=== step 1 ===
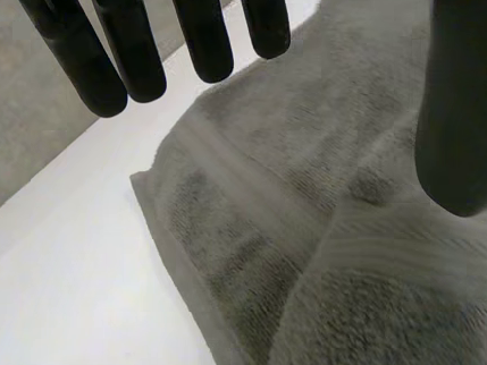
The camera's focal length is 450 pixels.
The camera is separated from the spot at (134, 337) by thirty-one centimetres.
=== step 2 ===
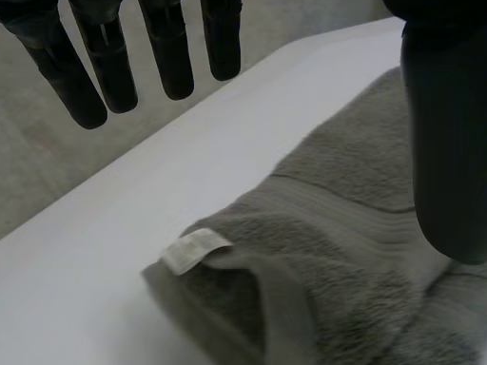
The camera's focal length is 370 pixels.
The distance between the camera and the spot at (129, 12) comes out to sixty-six centimetres.
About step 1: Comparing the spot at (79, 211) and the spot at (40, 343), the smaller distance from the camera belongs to the spot at (40, 343).
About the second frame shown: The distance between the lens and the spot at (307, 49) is seventy-nine centimetres.
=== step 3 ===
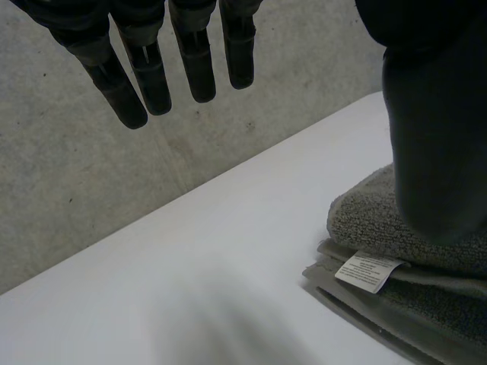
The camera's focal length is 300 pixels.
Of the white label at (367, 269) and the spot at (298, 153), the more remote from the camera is the spot at (298, 153).
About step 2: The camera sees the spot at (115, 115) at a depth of sixty-six centimetres.
